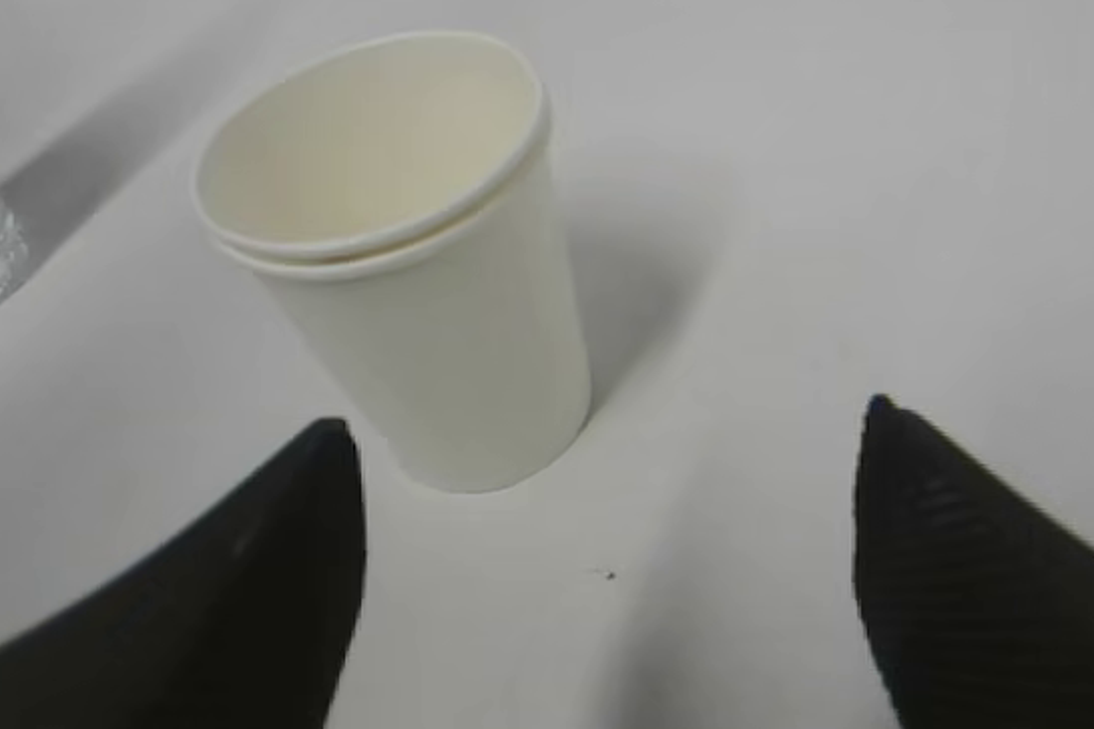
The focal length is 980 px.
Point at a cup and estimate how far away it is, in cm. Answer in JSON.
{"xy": [434, 292], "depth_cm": 19.0}
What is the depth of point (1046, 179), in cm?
28.3
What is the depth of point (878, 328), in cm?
25.5
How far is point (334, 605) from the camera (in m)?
0.107
